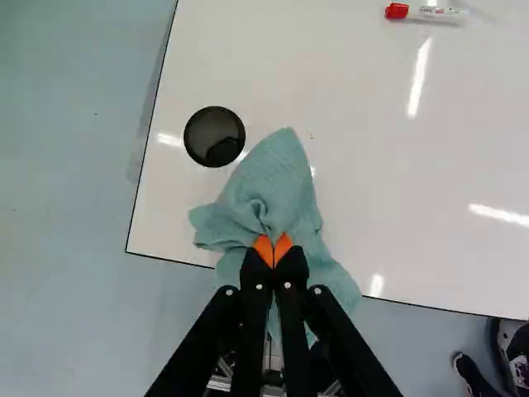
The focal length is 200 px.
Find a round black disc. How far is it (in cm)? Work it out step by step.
Position in the image: (213, 136)
Endpoints: (183, 136), (245, 136)
Size in the image = 245 - 183 = 62 px
Physical size ≈ 9.0 cm
Depth = focal length · physical size / size in the image = 200 · 9.0 / 62 = 29.0 cm
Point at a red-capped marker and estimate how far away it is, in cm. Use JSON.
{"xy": [425, 12], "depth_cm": 27.4}
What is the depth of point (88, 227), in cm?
106.5
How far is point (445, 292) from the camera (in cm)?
28.0
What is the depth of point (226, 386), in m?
0.480
